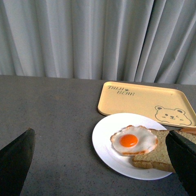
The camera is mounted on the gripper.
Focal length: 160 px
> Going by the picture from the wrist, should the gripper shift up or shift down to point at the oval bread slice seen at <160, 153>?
down
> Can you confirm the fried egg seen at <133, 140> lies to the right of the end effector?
Yep
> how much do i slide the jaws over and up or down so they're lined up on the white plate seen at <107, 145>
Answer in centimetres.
4.7 to the right / 22.6 down
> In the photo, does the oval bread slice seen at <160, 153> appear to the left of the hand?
Nope
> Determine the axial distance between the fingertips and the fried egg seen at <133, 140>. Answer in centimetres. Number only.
21.0
